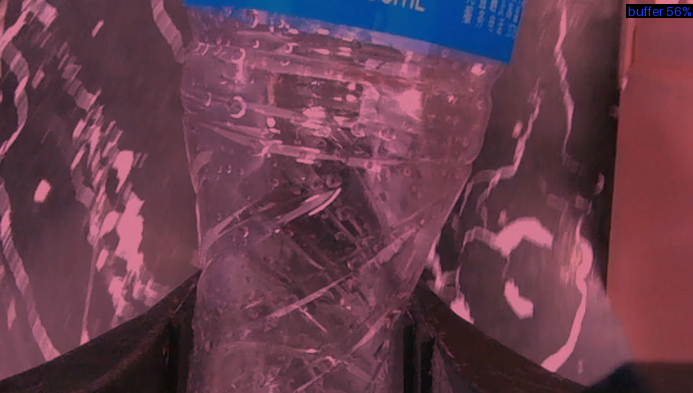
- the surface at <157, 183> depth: 7 inches
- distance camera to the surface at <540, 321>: 7 inches
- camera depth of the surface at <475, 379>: 3 inches
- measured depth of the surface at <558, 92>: 6 inches
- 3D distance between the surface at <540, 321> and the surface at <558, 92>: 3 inches
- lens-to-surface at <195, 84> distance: 4 inches
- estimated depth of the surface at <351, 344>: 4 inches
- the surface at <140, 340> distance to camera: 4 inches
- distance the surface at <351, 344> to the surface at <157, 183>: 4 inches
